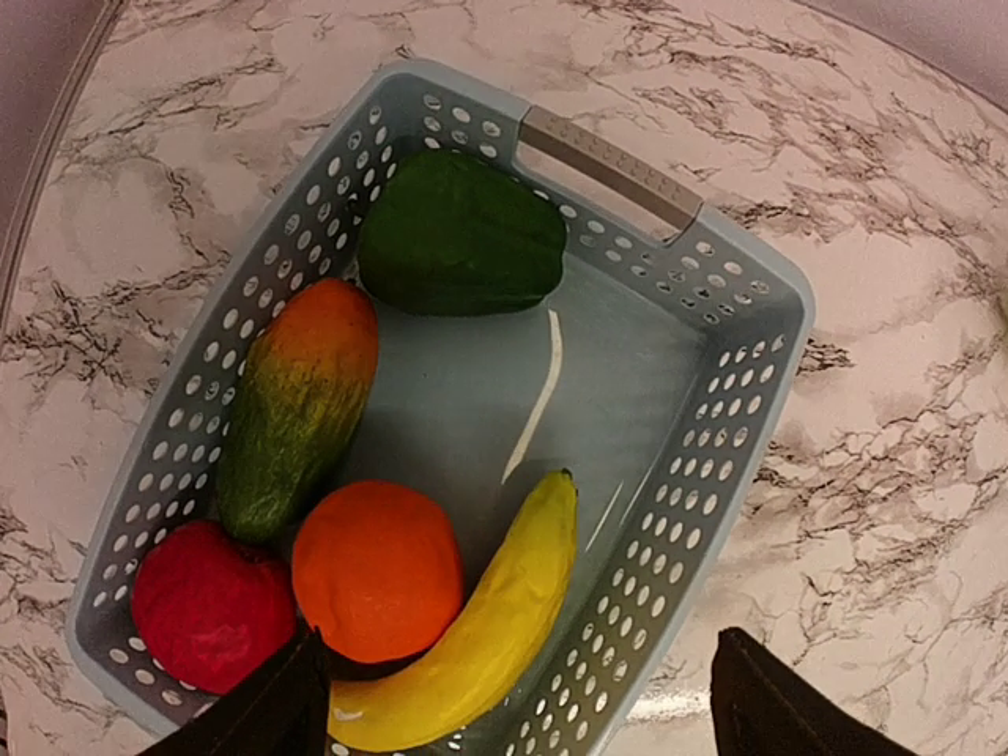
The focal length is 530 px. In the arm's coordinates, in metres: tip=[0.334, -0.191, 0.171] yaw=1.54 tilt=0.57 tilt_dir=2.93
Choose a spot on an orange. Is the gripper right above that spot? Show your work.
Orange: at (375, 572)
Where the gripper would land: (489, 562)
Gap right in the picture ≈ -0.043 m
Gap up in the picture ≈ -0.001 m
Picture right, in the arm's axes = (cos(yaw), sin(yaw)) = (cos(1.54), sin(1.54)) = (0.031, 1.000)
Picture up, in the arm's axes = (-sin(yaw), cos(yaw)) = (-1.000, 0.031)
Move = gap right * picture right + gap up * picture up = -0.043 * (0.031, 1.000) + (-0.001) * (-1.000, 0.031) = (0.000, -0.043) m
Goal = tip + move = (0.334, -0.191) + (0.000, -0.043) = (0.334, -0.234) m
Length of the move = sqrt(0.000^2 + (-0.043)^2) = 0.043 m
Lined up (within 0.02 m)? 0.043 >= 0.02, so no
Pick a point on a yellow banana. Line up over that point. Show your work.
Yellow banana: at (481, 632)
Where the gripper would land: (489, 562)
Gap right in the picture ≈ -0.004 m
Gap up in the picture ≈ -0.026 m
Picture right, in the arm's axes = (cos(yaw), sin(yaw)) = (cos(1.54), sin(1.54)) = (0.031, 1.000)
Picture up, in the arm's axes = (-sin(yaw), cos(yaw)) = (-1.000, 0.031)
Move = gap right * picture right + gap up * picture up = -0.004 * (0.031, 1.000) + (-0.026) * (-1.000, 0.031) = (0.026, -0.005) m
Goal = tip + move = (0.334, -0.191) + (0.026, -0.005) = (0.360, -0.196) m
Length of the move = sqrt(0.026^2 + (-0.005)^2) = 0.026 m
Lined up before moving (within 0.02 m)? 0.026 >= 0.02, so no
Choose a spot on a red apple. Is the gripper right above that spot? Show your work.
Red apple: at (210, 605)
Where the gripper would land: (489, 562)
Gap right in the picture ≈ -0.111 m
Gap up in the picture ≈ -0.018 m
Picture right, in the arm's axes = (cos(yaw), sin(yaw)) = (cos(1.54), sin(1.54)) = (0.031, 1.000)
Picture up, in the arm's axes = (-sin(yaw), cos(yaw)) = (-1.000, 0.031)
Move = gap right * picture right + gap up * picture up = -0.111 * (0.031, 1.000) + (-0.018) * (-1.000, 0.031) = (0.015, -0.112) m
Goal = tip + move = (0.334, -0.191) + (0.015, -0.112) = (0.349, -0.303) m
Length of the move = sqrt(0.015^2 + (-0.112)^2) = 0.113 m
Lined up (within 0.02 m)? 0.113 >= 0.02, so no
